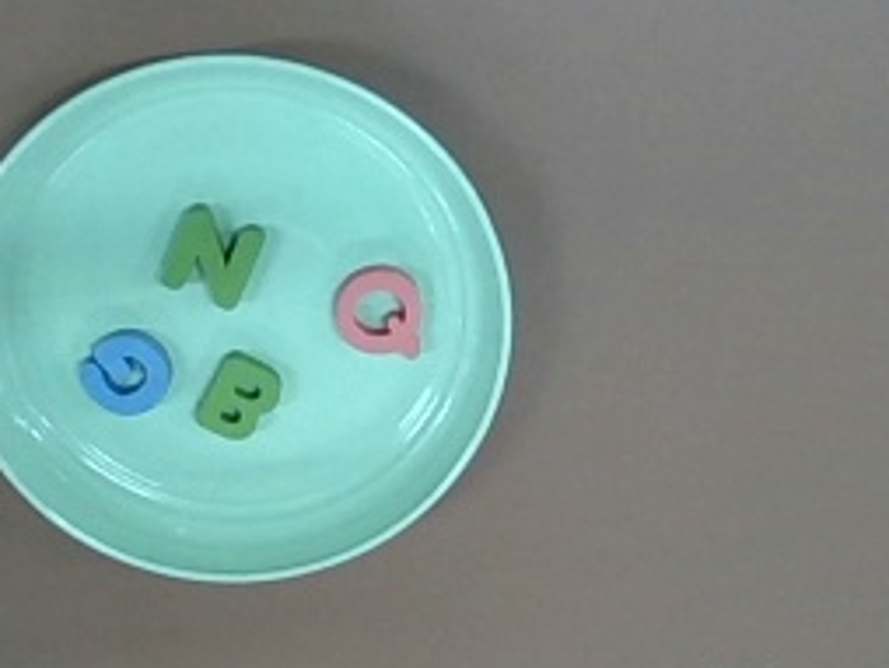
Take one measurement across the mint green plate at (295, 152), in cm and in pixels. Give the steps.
Real size ≈ 19.6 cm
Opposite edges: (231, 57), (231, 578)
Apparent size = 578 - 57 = 521 px
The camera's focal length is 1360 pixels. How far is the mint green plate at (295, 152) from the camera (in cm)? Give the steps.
Depth = focal length × real size / apparent size = 1360 × 19.6 / 521 = 51.2 cm
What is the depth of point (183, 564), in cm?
50.5
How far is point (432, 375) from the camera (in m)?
0.507
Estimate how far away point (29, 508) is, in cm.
52.1
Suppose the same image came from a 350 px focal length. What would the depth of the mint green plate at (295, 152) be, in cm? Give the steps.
Depth = focal length × real size / apparent size = 350 × 19.6 / 521 = 13.2 cm
